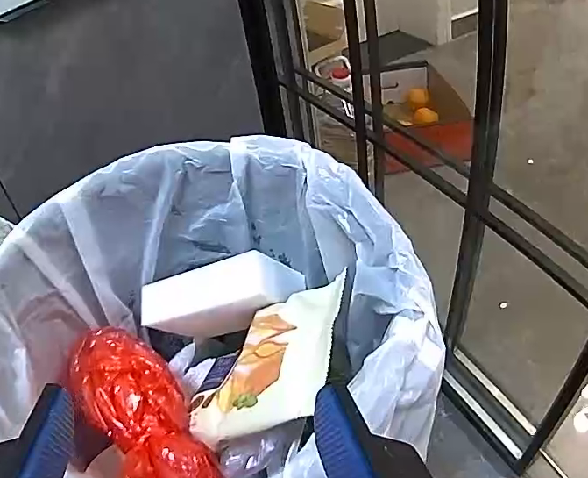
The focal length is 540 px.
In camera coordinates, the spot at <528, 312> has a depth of 74.9 centimeters.
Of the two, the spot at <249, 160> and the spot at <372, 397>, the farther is the spot at <249, 160>.
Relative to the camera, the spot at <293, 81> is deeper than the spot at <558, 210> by 40.5 centimeters.
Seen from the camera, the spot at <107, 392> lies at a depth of 31.3 centimeters.
